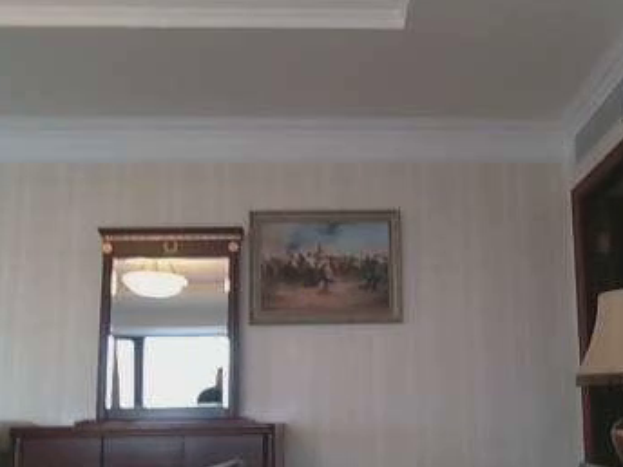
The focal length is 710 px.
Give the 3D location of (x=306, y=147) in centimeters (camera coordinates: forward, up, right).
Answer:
(387.8, 45.0, -1.5)

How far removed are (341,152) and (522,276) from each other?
3.815 feet

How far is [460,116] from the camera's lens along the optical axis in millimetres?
3792

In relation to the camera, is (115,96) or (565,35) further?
(115,96)

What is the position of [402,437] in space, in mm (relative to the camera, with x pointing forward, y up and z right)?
(3470, -1026, 460)

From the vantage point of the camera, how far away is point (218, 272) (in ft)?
12.115

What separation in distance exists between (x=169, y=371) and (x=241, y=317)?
0.449 metres

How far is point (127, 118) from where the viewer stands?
387.7 cm

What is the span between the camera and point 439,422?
3.481 metres

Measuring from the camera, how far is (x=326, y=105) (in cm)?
370.4

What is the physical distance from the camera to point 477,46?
3.100 meters

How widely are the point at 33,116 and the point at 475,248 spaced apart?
238.6 cm

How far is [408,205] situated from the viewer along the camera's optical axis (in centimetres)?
377.7

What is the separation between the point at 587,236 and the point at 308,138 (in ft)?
5.071

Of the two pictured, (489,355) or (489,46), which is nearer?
(489,46)

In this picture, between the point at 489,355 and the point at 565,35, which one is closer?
the point at 565,35

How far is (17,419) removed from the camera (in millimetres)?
3568

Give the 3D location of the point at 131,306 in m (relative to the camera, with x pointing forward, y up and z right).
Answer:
(3.661, -0.377, -0.900)

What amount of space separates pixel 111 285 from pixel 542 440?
7.627 feet

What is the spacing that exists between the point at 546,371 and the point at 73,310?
2.436 metres

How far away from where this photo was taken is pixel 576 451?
339.8cm
